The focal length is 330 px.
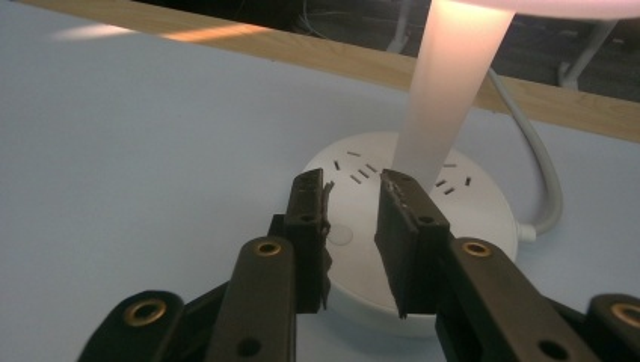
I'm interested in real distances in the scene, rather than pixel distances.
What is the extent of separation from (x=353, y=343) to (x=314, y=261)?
0.097 metres

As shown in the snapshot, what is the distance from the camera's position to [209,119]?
0.253 m

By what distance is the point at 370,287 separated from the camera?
141 mm

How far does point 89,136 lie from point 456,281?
0.264 m

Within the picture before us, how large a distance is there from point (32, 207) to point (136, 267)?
8.4 centimetres

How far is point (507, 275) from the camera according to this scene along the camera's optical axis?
63mm

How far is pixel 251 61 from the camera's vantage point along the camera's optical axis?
30.8 cm

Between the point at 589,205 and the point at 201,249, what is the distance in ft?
0.799

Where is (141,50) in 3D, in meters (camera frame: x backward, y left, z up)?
(-0.316, 0.172, 0.128)

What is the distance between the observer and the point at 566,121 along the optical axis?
11.52 inches

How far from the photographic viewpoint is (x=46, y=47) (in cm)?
31.2

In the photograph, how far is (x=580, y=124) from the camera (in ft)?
0.950

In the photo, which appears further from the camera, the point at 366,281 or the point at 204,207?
the point at 204,207

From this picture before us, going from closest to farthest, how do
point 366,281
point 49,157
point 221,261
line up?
point 366,281, point 221,261, point 49,157

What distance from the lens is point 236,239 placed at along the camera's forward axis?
18.7 centimetres

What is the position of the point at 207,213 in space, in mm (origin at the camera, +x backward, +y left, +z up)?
(-197, 67, -19)

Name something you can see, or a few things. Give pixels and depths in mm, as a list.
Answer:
- glowing stem (444, 83): 105 mm
- small round button (340, 234): 157 mm

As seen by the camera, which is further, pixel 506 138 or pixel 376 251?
pixel 506 138
